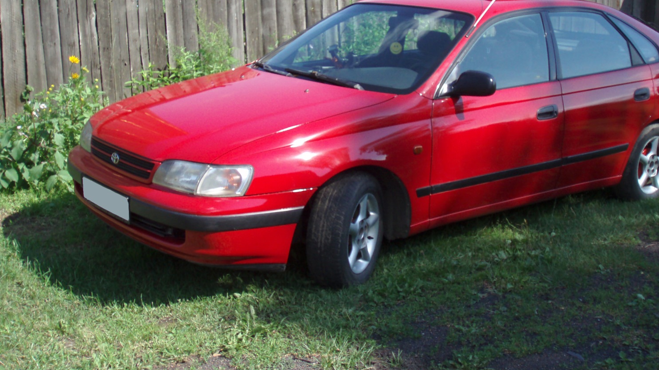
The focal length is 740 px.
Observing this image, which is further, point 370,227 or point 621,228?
point 621,228

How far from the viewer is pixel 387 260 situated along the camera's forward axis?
15.1 ft

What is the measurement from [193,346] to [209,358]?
122 mm

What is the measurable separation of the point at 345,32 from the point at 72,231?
7.41 feet

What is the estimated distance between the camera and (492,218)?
5.42 meters

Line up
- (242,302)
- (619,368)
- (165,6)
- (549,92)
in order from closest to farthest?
(619,368) < (242,302) < (549,92) < (165,6)

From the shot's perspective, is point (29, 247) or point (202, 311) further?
point (29, 247)

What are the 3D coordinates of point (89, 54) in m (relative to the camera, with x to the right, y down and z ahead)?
(-2.28, -1.25, 7.13)

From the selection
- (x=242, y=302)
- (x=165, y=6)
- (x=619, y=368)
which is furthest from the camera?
(x=165, y=6)

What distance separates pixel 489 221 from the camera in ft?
17.6

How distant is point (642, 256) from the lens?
15.2 ft

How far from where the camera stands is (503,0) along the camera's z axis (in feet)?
16.4

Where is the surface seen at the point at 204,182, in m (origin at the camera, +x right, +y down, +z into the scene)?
(-0.61, -0.01, 3.68)

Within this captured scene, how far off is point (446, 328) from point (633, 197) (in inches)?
105

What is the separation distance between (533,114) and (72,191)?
3.36 m

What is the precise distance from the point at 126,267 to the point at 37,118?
1.91 m

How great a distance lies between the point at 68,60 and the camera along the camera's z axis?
7072mm

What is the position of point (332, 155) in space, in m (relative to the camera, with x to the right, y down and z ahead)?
(0.02, -0.16, 3.89)

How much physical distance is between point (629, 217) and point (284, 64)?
2.73 metres

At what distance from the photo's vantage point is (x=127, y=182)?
13.0 ft

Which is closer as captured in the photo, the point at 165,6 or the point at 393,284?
the point at 393,284

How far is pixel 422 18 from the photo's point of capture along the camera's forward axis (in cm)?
486

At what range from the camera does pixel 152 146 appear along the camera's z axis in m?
3.90
